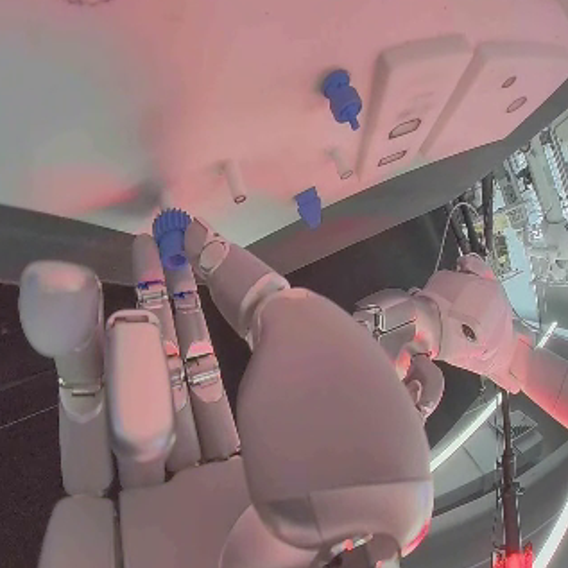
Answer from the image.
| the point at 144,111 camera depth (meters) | 0.072 |
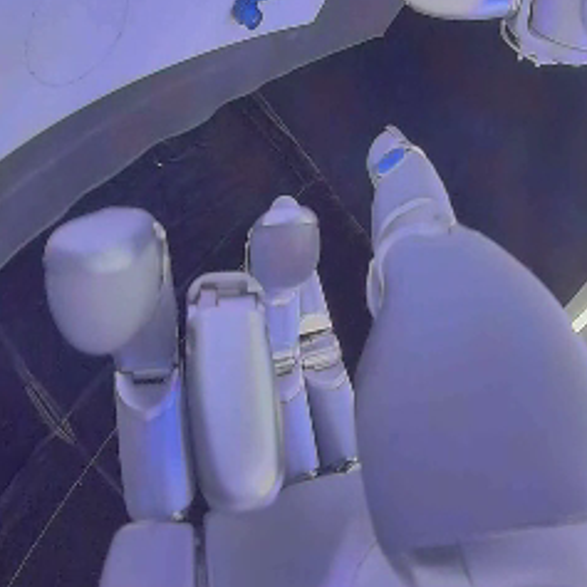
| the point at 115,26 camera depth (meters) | 0.164 |
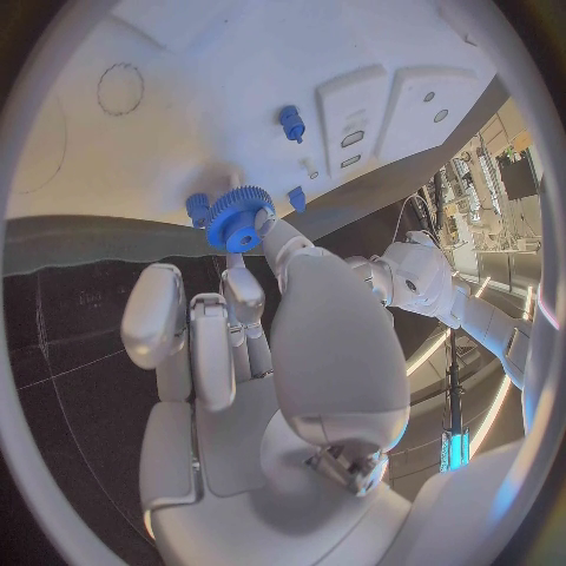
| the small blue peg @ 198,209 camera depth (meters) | 0.126 |
